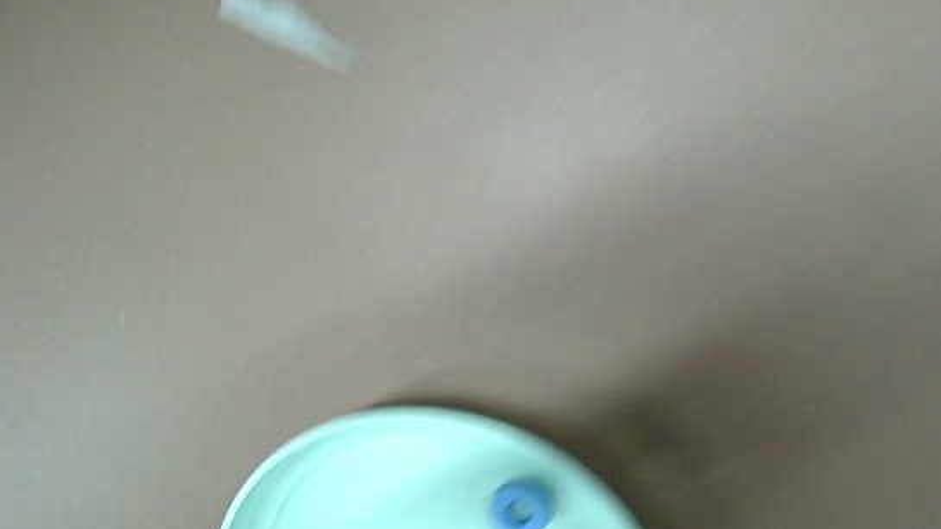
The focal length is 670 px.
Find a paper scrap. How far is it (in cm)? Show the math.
Location: (285, 26)
Opposite edges: (278, 49), (297, 4)
Apparent span = sqrt((297 - 278)**2 + (49 - 4)**2) = 49 px
Physical span ~ 1.8 cm
Depth = focal length * physical span / apparent span = 670 * 1.8 / 49 = 24.6 cm
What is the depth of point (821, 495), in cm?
27.3
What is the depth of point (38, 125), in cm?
27.2
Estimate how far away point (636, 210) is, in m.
0.253
